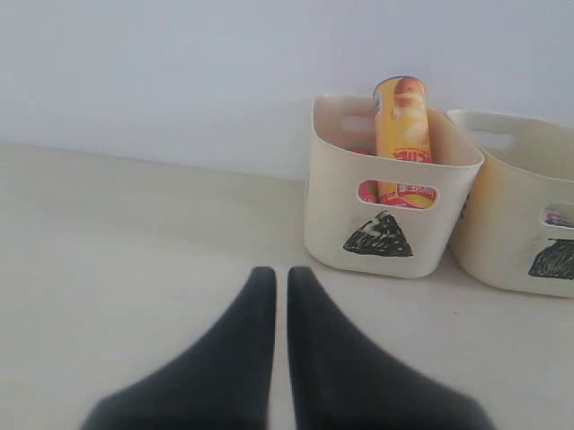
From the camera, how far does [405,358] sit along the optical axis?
33.5cm

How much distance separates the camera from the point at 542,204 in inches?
13.97

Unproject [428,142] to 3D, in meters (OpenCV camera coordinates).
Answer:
(0.144, -0.074, 0.450)

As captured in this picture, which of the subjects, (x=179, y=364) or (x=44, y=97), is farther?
(x=44, y=97)

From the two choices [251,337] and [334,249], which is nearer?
[251,337]

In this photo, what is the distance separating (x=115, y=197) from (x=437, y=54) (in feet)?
1.319

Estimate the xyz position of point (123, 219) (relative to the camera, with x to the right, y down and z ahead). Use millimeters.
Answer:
(-169, 4, 459)

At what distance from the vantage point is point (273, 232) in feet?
1.579

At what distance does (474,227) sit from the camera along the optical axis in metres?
0.416

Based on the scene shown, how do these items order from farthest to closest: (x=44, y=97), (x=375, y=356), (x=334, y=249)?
(x=44, y=97) → (x=334, y=249) → (x=375, y=356)

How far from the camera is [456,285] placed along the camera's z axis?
432 mm

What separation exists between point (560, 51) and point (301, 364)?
56.8 centimetres

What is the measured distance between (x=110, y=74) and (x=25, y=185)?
16.7 centimetres

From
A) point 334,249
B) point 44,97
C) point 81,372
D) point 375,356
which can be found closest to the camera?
point 375,356

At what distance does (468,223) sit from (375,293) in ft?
0.371

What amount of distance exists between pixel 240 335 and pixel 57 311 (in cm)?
29.6

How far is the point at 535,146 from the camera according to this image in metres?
0.516

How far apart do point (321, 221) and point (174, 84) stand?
28.1cm

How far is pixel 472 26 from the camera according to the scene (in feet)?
1.605

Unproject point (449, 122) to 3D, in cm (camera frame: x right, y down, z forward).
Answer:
(16.5, -9.4, 44.9)

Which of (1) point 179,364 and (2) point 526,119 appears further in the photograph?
(2) point 526,119

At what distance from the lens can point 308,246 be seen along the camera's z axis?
0.439 meters

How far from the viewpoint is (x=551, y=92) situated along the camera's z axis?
524mm
